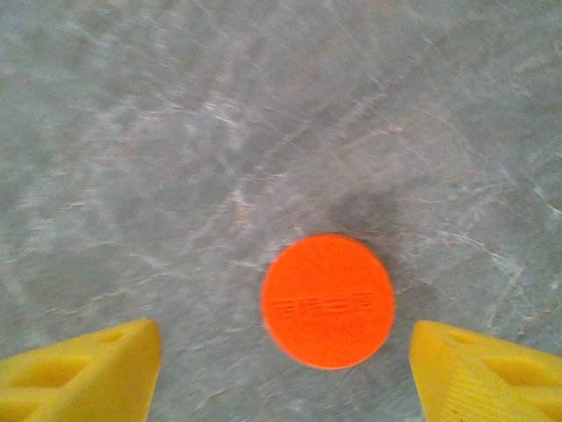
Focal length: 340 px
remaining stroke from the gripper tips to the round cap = 0.034 metres.
